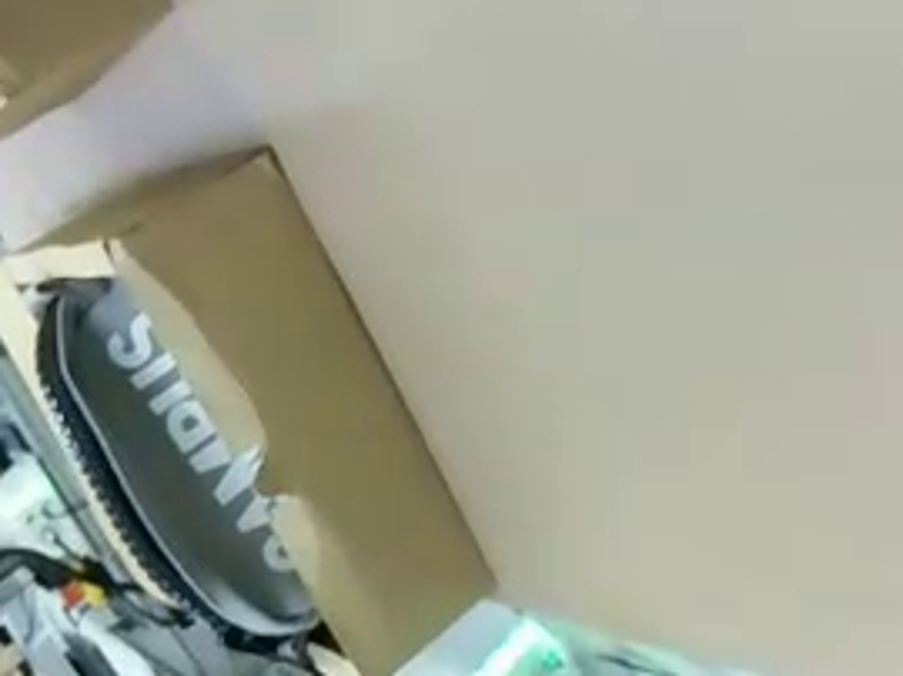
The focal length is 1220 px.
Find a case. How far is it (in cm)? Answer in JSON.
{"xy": [185, 480], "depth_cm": 59.3}
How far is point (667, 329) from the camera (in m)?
0.375
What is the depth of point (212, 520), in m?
0.590
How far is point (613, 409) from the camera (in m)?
0.423
